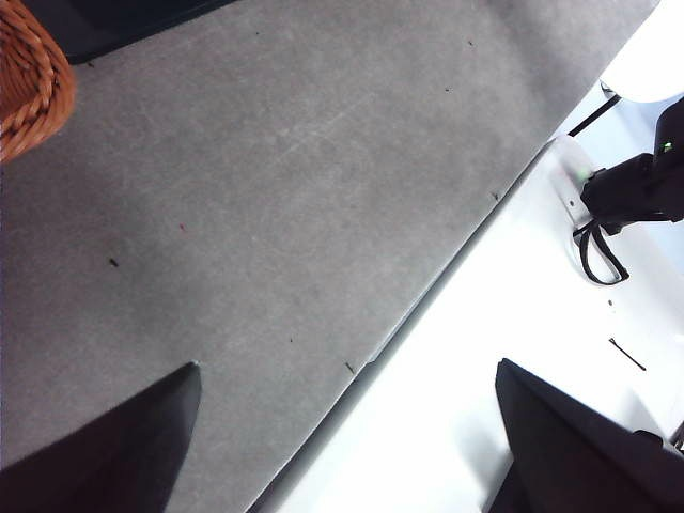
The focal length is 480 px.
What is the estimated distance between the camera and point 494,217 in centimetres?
43.3

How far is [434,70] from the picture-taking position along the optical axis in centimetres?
44.3

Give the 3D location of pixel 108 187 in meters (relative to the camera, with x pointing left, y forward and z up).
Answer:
(0.138, 0.278, 0.040)

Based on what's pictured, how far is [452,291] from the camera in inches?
15.13

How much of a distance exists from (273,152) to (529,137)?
0.28 meters

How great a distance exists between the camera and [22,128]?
0.21m

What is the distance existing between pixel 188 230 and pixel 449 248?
0.675ft

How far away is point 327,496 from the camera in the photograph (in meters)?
0.29

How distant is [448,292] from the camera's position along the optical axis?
38.2 cm

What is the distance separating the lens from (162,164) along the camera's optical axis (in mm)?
298

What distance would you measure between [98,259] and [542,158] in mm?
407

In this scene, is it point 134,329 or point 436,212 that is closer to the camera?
point 134,329

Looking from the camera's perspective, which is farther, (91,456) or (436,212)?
(436,212)

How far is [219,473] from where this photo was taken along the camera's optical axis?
10.63 inches

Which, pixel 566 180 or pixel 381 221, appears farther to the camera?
pixel 566 180

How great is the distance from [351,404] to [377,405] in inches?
0.77

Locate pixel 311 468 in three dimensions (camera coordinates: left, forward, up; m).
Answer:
(0.023, 0.294, -0.128)
